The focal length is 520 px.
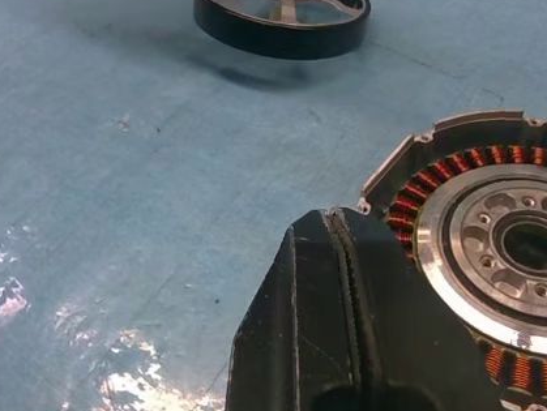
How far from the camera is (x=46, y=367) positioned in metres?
0.164

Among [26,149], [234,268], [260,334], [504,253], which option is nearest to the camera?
[260,334]

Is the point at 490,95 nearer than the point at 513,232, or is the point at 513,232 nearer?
the point at 513,232

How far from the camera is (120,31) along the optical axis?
0.281 m

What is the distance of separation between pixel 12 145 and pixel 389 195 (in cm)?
17.2

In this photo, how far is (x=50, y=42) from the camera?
0.283 m

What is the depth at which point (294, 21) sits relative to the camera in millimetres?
224

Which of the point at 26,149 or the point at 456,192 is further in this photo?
the point at 26,149

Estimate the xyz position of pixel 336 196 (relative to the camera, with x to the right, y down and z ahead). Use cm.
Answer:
(2.3, -0.3, 19.2)

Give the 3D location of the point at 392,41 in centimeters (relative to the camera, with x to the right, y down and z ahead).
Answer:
(5.8, -8.0, 24.7)

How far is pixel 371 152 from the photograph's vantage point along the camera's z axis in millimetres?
204

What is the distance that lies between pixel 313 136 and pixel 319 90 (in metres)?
0.030

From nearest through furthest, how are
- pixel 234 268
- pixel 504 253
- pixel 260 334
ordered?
1. pixel 260 334
2. pixel 504 253
3. pixel 234 268

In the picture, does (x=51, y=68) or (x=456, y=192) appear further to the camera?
(x=51, y=68)

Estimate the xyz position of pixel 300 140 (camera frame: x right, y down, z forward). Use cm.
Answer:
(1.2, -2.7, 21.2)

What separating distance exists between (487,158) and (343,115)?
0.070 meters

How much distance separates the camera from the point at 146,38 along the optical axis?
27.4cm

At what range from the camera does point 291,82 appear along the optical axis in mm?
236

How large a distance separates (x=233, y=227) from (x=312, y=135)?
0.178 feet

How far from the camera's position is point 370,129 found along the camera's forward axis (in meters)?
0.211

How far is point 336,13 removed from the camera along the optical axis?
239 millimetres

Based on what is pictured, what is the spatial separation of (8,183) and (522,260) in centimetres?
19.6

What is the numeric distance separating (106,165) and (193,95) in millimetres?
52
